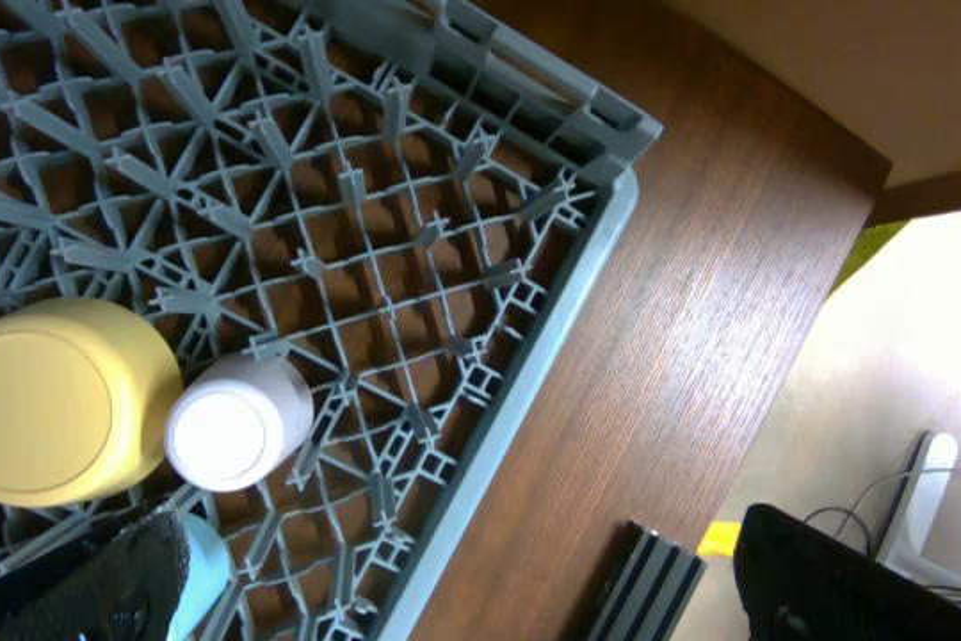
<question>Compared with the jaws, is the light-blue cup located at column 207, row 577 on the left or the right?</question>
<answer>left</answer>
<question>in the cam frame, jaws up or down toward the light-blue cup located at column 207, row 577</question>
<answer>down</answer>
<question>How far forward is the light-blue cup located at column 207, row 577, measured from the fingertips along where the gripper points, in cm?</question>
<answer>roughly 16.9 cm</answer>
